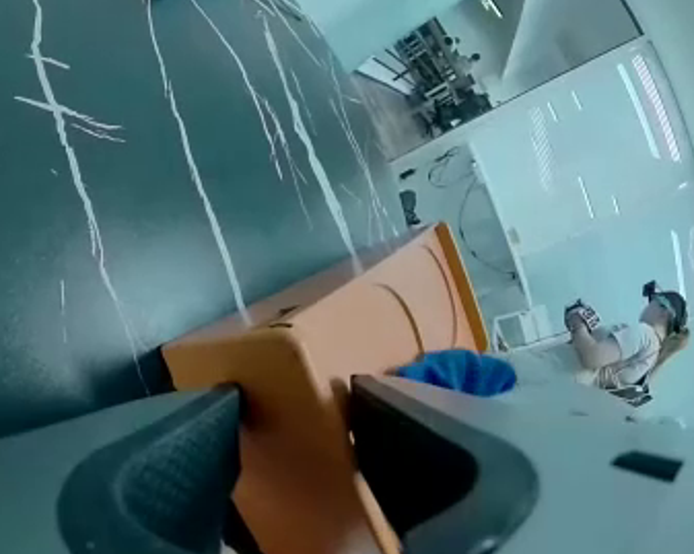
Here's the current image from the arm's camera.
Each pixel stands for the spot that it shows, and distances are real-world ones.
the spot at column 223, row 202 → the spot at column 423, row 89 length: 501.9 centimeters
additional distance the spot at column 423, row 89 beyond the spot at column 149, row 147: 404.5 centimeters
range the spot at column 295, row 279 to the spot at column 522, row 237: 264.0 centimeters
